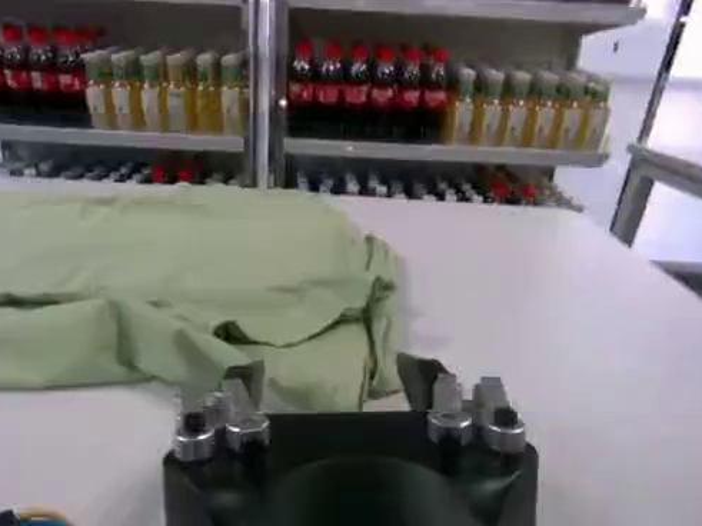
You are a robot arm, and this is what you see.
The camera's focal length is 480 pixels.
The photo places the spot at pixel (183, 129) at a depth of 126.3cm.
The photo places the spot at pixel (542, 315) at a depth of 37.2cm.
The photo places the spot at pixel (335, 180) at a depth of 147.5cm.
The photo places the spot at pixel (342, 236) at a depth of 48.0cm.
The photo places the spot at pixel (113, 222) at a depth of 47.4cm.
The photo places the spot at pixel (188, 76) at a depth of 124.6cm.
The photo places the spot at pixel (280, 363) at a depth of 27.4cm.
